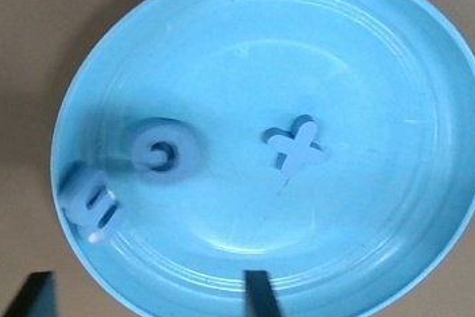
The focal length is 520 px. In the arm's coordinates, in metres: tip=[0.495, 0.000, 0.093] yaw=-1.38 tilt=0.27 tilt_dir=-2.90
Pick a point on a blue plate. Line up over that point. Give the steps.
Blue plate: pixel (324, 97)
Where the gripper would land: (154, 161)
Gap right in the image: about 0.079 m
Gap up in the image: about 0.030 m
Image right, in the arm's axes = (cos(yaw), sin(yaw)) = (cos(-1.38), sin(-1.38)) = (0.190, -0.982)
Image up, in the arm's axes = (-sin(yaw), cos(yaw)) = (0.982, 0.190)
Move = gap right * image right + gap up * image up = 0.079 * (0.190, -0.982) + 0.030 * (0.982, 0.190) = (0.044, -0.072) m
Goal = tip + move = (0.495, 0.000) + (0.044, -0.072) = (0.539, -0.072) m
Length of the move = sqrt(0.044^2 + (-0.072)^2) = 0.084 m
Lined up before moving (within 0.02 m)? 0.084 >= 0.02, so no
